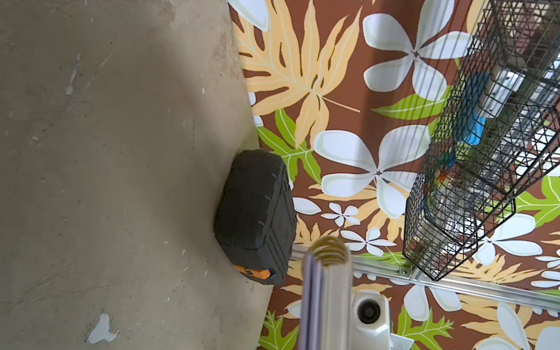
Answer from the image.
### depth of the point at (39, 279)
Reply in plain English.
198 millimeters or so.

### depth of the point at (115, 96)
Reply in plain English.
241 millimeters or so.

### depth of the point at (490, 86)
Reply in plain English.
242 millimeters or so.

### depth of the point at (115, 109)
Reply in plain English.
242 millimeters or so.

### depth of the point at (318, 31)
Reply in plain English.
413 millimeters or so.

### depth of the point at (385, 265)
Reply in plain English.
829 millimeters or so.

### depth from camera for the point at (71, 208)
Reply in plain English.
Its depth is about 216 millimeters.

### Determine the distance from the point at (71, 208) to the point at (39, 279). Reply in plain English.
Close to 43 millimeters.

